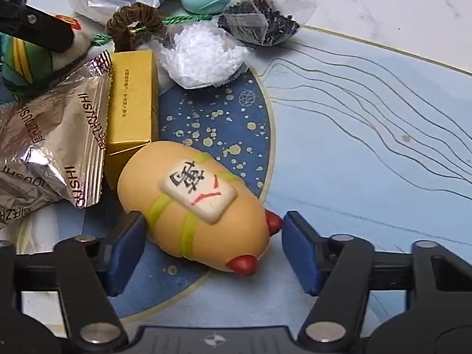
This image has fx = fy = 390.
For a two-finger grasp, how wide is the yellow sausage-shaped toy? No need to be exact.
4 cm

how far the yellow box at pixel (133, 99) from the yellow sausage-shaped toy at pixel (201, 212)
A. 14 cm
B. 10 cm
B

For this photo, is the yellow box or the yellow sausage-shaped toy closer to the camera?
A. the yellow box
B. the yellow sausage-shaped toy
B

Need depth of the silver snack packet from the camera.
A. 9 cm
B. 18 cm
B

